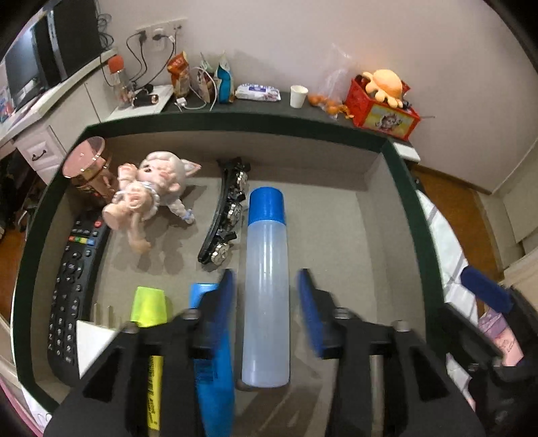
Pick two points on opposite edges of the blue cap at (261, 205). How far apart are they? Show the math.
Actual size ≈ 2.3 cm
Edge pixels: (249, 206), (283, 205)
Size in the image = √((283 − 249)² + (206 − 205)²) = 34 px
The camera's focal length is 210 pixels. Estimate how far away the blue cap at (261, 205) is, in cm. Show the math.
Depth = focal length × actual size / size in the image = 210 × 2.3 / 34 = 14.2 cm
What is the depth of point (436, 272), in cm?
9.0
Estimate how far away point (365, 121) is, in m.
0.754
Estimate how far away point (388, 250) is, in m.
0.138
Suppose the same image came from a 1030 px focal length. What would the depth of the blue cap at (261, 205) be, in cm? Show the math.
Depth = focal length × actual size / size in the image = 1030 × 2.3 / 34 = 69.7 cm
